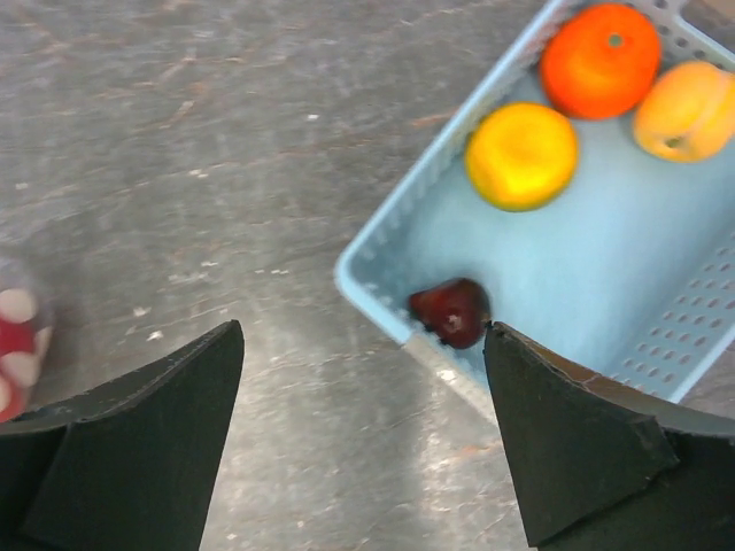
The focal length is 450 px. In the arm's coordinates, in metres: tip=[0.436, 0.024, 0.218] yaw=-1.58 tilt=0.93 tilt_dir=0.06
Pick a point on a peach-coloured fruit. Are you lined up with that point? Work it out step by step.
Peach-coloured fruit: at (687, 109)
Spot straight below the gripper: (381, 313)
Error right in the picture ≈ 0.199 m
Error up in the picture ≈ 0.134 m
Picture right, in the arm's axes = (cos(yaw), sin(yaw)) = (cos(-1.58), sin(-1.58)) = (-0.009, -1.000)
Picture up, in the arm's axes = (-sin(yaw), cos(yaw)) = (1.000, -0.009)
Move = error right × picture right + error up × picture up = 0.199 × (-0.009, -1.000) + 0.134 × (1.000, -0.009) = (0.132, -0.200) m
Goal = tip + move = (0.436, 0.024) + (0.132, -0.200) = (0.568, -0.176) m
Distance to move = √(0.132² + (-0.200)²) = 0.240 m
Lined up (within 0.02 m)? 0.240 ≥ 0.02, so no
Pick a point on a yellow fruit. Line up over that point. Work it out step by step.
Yellow fruit: at (520, 155)
Spot straight below the gripper: (381, 313)
Error right in the picture ≈ 0.090 m
Error up in the picture ≈ 0.104 m
Picture right, in the arm's axes = (cos(yaw), sin(yaw)) = (cos(-1.58), sin(-1.58)) = (-0.009, -1.000)
Picture up, in the arm's axes = (-sin(yaw), cos(yaw)) = (1.000, -0.009)
Move = error right × picture right + error up × picture up = 0.090 × (-0.009, -1.000) + 0.104 × (1.000, -0.009) = (0.103, -0.091) m
Goal = tip + move = (0.436, 0.024) + (0.103, -0.091) = (0.539, -0.067) m
Distance to move = √(0.103² + (-0.091)²) = 0.137 m
Lined up already (within 0.02 m)? 0.137 ≥ 0.02, so no
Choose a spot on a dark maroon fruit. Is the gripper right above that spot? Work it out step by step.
Dark maroon fruit: at (451, 312)
Spot straight below the gripper: (381, 313)
Error right in the picture ≈ 0.046 m
Error up in the picture ≈ -0.001 m
Picture right, in the arm's axes = (cos(yaw), sin(yaw)) = (cos(-1.58), sin(-1.58)) = (-0.009, -1.000)
Picture up, in the arm's axes = (-sin(yaw), cos(yaw)) = (1.000, -0.009)
Move = error right × picture right + error up × picture up = 0.046 × (-0.009, -1.000) + (-0.001) × (1.000, -0.009) = (-0.001, -0.046) m
Goal = tip + move = (0.436, 0.024) + (-0.001, -0.046) = (0.435, -0.022) m
Distance to move = √((-0.001)² + (-0.046)²) = 0.046 m
Lined up (within 0.02 m)? 0.046 ≥ 0.02, so no
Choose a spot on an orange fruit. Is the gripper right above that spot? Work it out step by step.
Orange fruit: at (600, 61)
Spot straight below the gripper: (381, 313)
Error right in the picture ≈ 0.144 m
Error up in the picture ≈ 0.168 m
Picture right, in the arm's axes = (cos(yaw), sin(yaw)) = (cos(-1.58), sin(-1.58)) = (-0.009, -1.000)
Picture up, in the arm's axes = (-sin(yaw), cos(yaw)) = (1.000, -0.009)
Move = error right × picture right + error up × picture up = 0.144 × (-0.009, -1.000) + 0.168 × (1.000, -0.009) = (0.167, -0.146) m
Goal = tip + move = (0.436, 0.024) + (0.167, -0.146) = (0.603, -0.122) m
Distance to move = √(0.167² + (-0.146)²) = 0.222 m
Lined up (within 0.02 m)? 0.222 ≥ 0.02, so no
